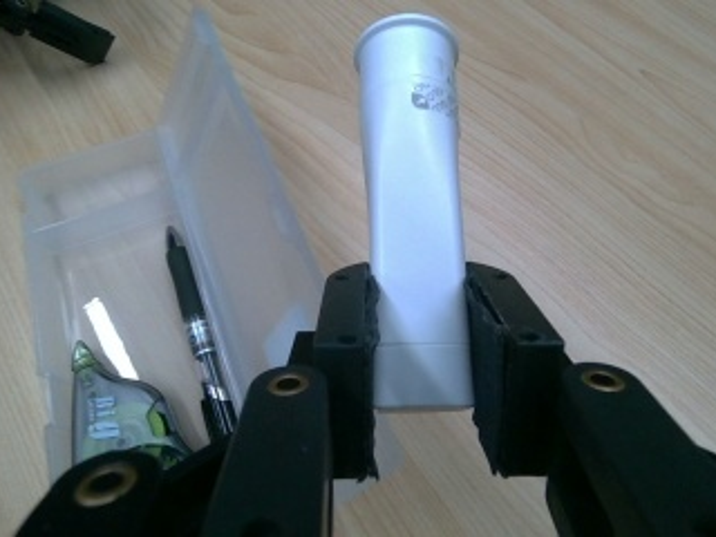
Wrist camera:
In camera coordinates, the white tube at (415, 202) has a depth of 104 millimeters.
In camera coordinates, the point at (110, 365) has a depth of 220 millimeters.
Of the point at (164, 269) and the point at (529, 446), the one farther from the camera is the point at (164, 269).
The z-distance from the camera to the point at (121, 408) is 196 millimeters.
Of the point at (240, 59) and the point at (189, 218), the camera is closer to the point at (189, 218).
